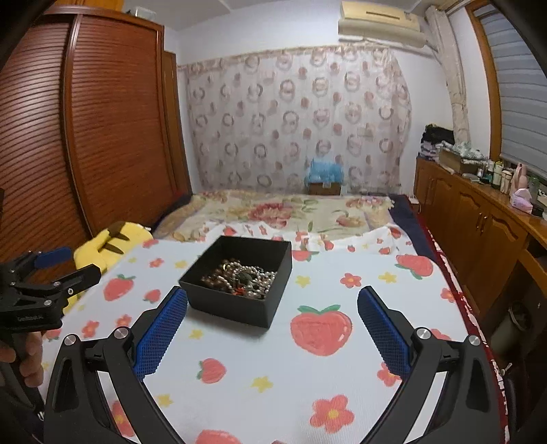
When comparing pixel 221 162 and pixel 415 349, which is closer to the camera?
pixel 415 349

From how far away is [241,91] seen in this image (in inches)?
69.37

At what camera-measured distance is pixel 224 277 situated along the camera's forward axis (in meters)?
0.295

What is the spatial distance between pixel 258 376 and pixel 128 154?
1.176 meters

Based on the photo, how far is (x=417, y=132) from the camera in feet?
5.148

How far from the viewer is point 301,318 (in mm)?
261

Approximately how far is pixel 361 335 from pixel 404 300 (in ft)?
0.311

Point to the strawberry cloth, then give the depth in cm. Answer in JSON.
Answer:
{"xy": [321, 372], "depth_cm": 18.9}

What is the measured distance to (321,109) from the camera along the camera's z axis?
173.8cm

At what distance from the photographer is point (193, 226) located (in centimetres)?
107.1

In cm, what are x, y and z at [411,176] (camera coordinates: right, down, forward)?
(144.8, -56.5, 179.9)

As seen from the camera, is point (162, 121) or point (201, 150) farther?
point (201, 150)

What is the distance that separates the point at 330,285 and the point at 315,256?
0.079 metres

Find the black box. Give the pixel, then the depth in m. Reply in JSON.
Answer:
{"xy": [239, 280], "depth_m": 0.306}

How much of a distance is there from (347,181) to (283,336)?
6.603 feet

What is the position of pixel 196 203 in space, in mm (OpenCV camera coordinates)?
(-504, -179, 1325)

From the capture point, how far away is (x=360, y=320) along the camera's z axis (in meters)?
0.243

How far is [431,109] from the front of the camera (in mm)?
1386

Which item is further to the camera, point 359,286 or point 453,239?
point 453,239
